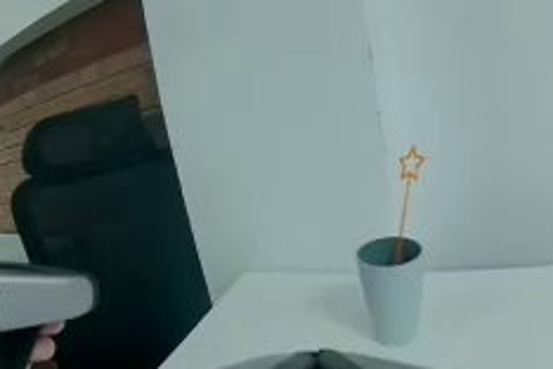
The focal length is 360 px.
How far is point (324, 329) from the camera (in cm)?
45.8
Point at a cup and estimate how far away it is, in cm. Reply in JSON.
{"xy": [391, 285], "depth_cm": 36.5}
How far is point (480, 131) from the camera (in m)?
0.620
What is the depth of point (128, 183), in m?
0.737
